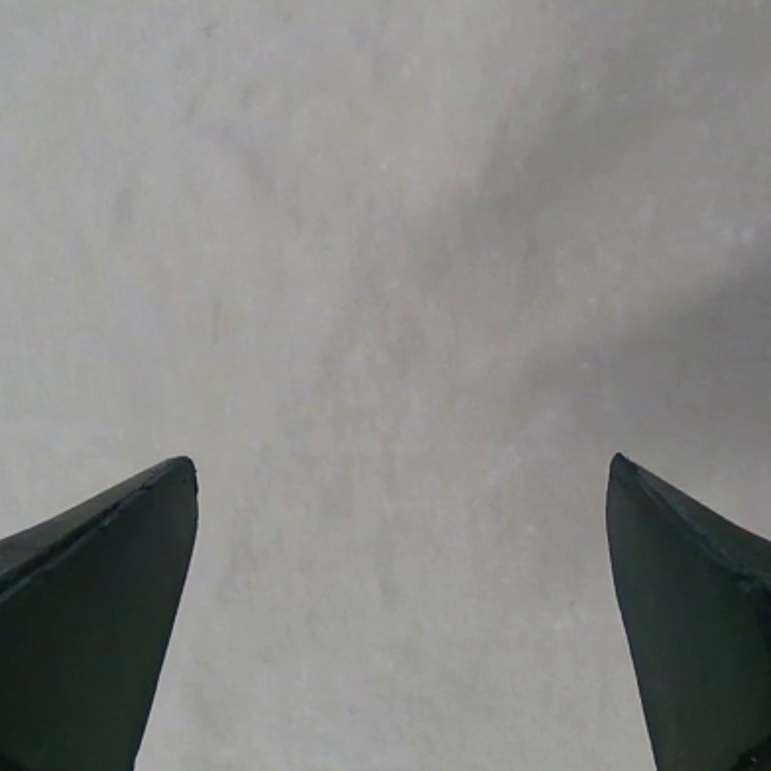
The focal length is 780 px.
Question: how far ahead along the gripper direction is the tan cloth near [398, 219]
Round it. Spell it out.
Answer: ten centimetres

